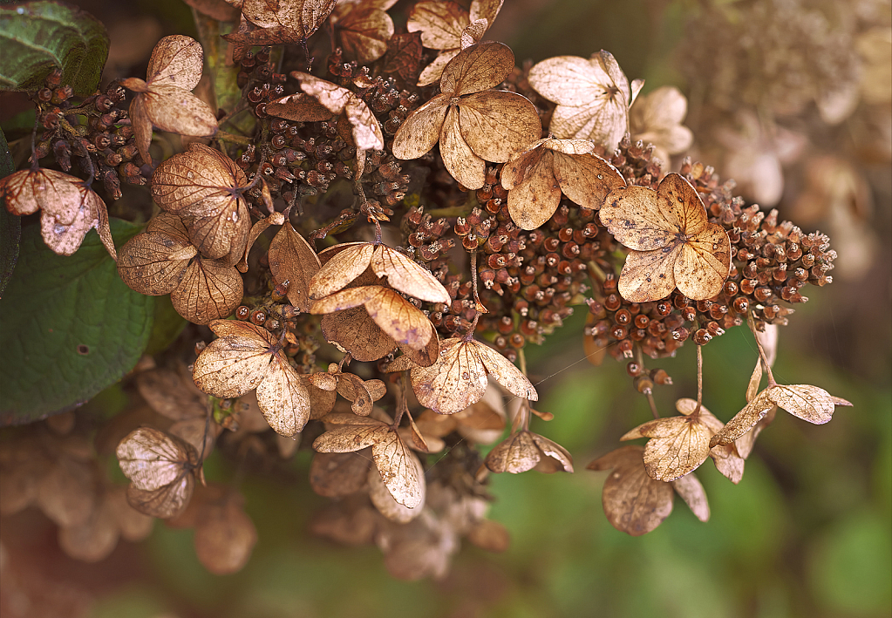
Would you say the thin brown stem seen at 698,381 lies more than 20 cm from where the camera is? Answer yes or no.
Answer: No.
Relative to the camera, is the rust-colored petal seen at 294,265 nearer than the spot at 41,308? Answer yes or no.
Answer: Yes.
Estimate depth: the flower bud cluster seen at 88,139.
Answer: Around 13.4 cm.
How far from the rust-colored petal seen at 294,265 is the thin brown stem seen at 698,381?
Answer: Around 9.3 cm.
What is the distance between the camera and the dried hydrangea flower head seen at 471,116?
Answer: Around 13.6 cm.
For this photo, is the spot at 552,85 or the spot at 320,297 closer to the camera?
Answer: The spot at 320,297.
